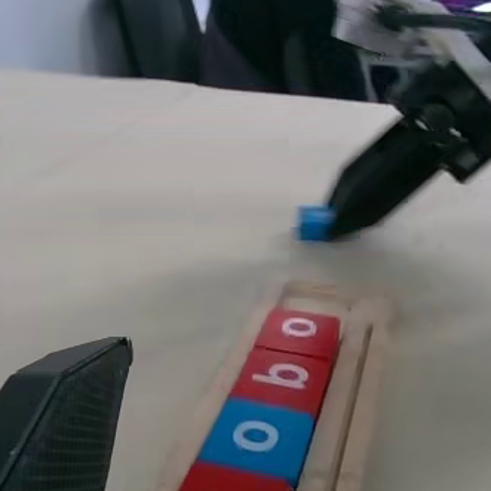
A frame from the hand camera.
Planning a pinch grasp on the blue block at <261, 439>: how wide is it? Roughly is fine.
3 centimetres

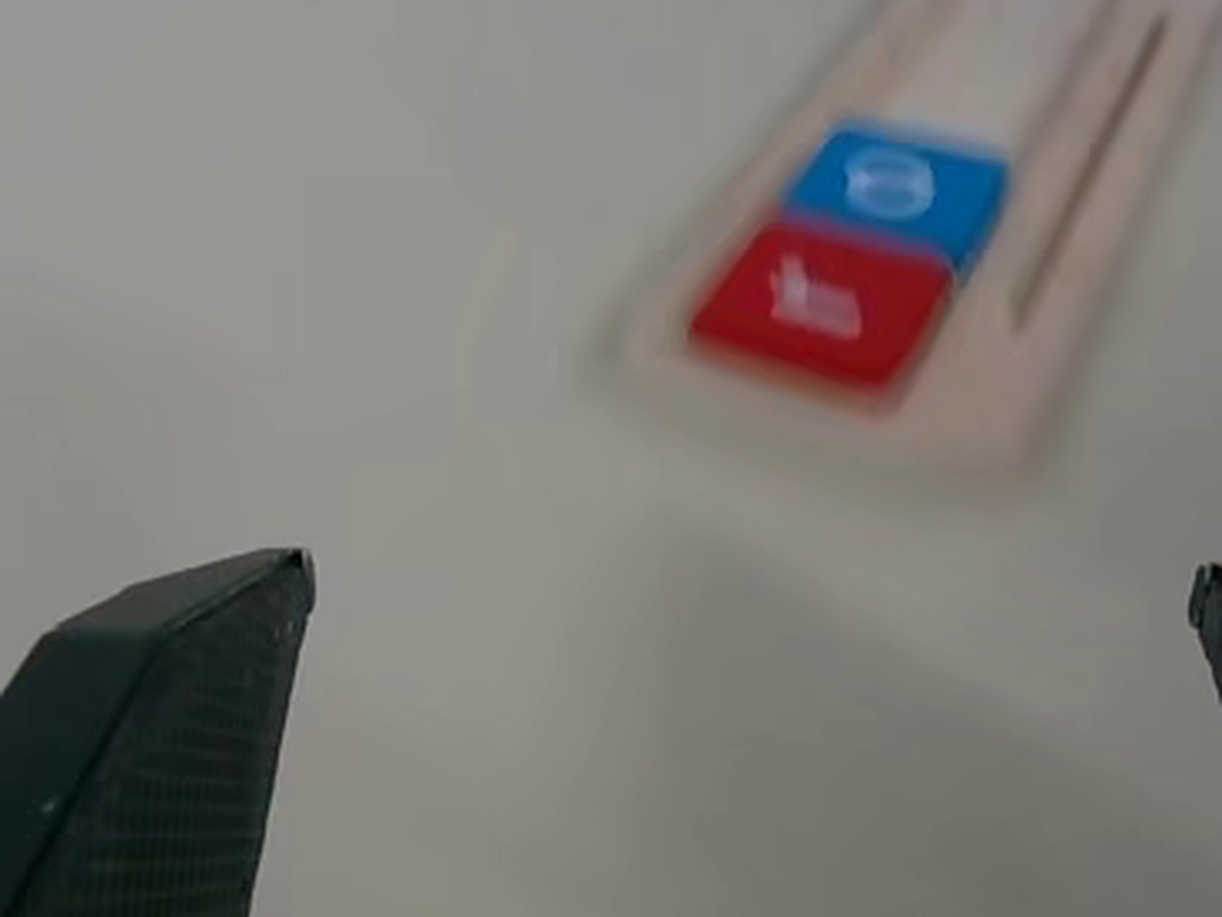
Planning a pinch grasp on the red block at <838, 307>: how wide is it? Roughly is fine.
3 centimetres

